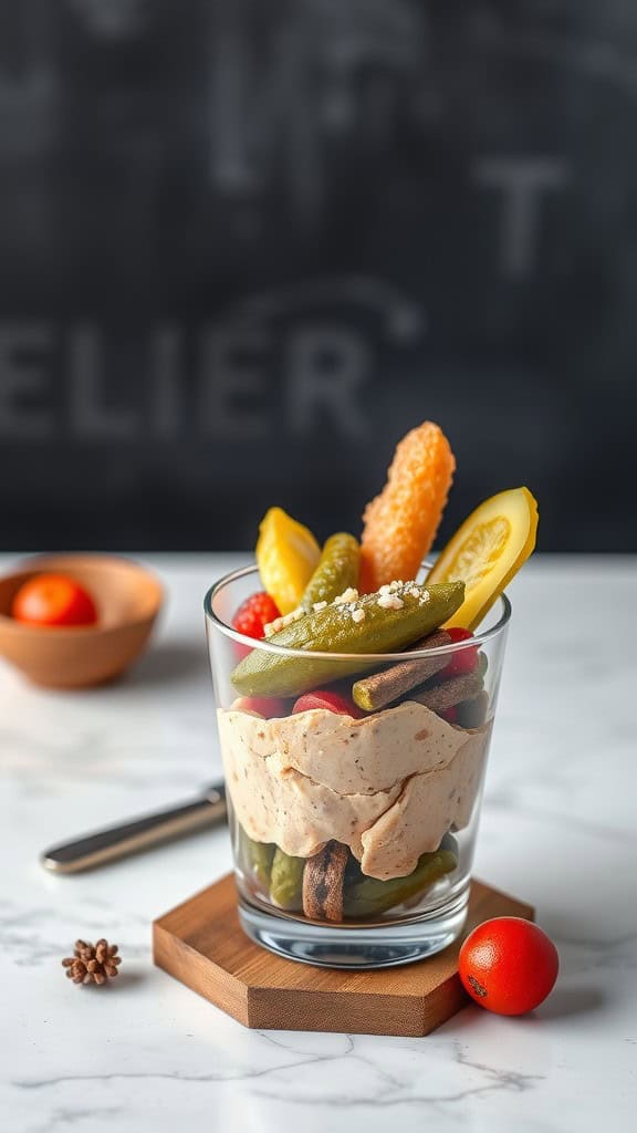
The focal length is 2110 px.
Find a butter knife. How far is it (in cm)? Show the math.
Position in the image: (137, 833)
Endpoints: (44, 866), (223, 803)
Size in the image = sqrt((223 - 44)^2 + (866 - 803)^2) = 190 px
Actual size ≈ 6.0 cm
Distance from the camera = focal length * actual size / size in the image = 2110 * 6.0 / 190 = 66.6 cm
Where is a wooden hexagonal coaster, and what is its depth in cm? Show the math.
Position in the image: (306, 987)
Endpoints: (156, 959), (459, 984)
Size in the image = sqrt((459 - 156)^2 + (984 - 959)^2) = 304 px
Actual size ≈ 8.3 cm
Distance from the camera = focal length * actual size / size in the image = 2110 * 8.3 / 304 = 57.6 cm
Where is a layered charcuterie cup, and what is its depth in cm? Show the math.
Position in the image: (355, 781)
Endpoints: (348, 594), (358, 964)
Size in the image = sqrt((358 - 348)^2 + (964 - 594)^2) = 370 px
Actual size ≈ 9.9 cm
Distance from the camera = focal length * actual size / size in the image = 2110 * 9.9 / 370 = 56.5 cm
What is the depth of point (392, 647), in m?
0.555
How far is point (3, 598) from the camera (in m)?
0.846
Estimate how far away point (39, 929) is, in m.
0.625
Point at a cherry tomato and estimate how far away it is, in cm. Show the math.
Position in the image: (508, 965)
Endpoints: (465, 942), (552, 988)
Size in the image = sqrt((552 - 465)^2 + (988 - 942)^2) = 98 px
Actual size ≈ 2.7 cm
Distance from the camera = focal length * actual size / size in the image = 2110 * 2.7 / 98 = 58.1 cm
